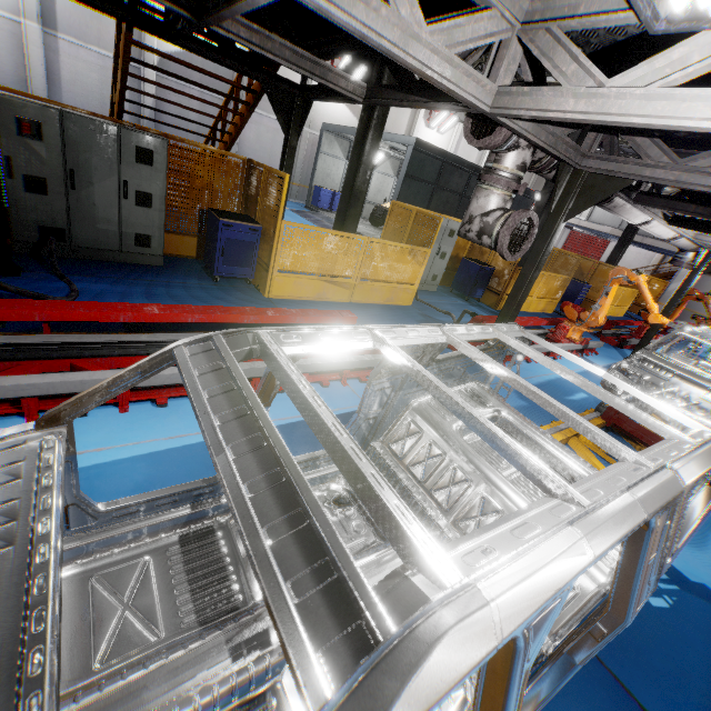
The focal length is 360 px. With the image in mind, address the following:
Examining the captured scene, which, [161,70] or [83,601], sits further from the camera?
[161,70]

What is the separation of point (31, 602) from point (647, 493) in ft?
6.52

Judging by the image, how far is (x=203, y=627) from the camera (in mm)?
1829

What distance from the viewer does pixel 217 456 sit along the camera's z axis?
1.02 m

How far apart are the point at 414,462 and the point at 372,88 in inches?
178

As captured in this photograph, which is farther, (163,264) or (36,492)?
(163,264)

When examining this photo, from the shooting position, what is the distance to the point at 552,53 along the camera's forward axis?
286 centimetres

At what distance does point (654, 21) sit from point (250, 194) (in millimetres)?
6725

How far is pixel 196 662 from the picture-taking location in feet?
5.29

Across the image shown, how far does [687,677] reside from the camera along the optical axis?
2.69m

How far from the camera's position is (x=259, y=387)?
2.05 metres

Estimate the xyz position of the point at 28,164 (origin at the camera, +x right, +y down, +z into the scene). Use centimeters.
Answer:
(-481, -280, 523)

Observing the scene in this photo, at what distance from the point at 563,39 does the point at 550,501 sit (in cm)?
346

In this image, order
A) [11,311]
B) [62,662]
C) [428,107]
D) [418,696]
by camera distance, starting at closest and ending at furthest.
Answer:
[418,696] → [62,662] → [11,311] → [428,107]

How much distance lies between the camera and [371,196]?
76.5ft

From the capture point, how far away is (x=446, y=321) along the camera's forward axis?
29.6ft

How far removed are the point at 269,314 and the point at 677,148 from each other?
641 centimetres

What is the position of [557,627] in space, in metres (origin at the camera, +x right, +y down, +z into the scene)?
(1.13, 1.52, 1.98)

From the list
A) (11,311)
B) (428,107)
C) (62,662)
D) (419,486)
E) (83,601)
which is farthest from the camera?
(428,107)

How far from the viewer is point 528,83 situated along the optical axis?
340 cm

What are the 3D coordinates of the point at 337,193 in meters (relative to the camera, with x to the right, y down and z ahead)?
(-1.08, -9.48, 20.86)

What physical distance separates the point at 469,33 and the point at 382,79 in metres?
5.03

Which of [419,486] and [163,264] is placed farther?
[163,264]
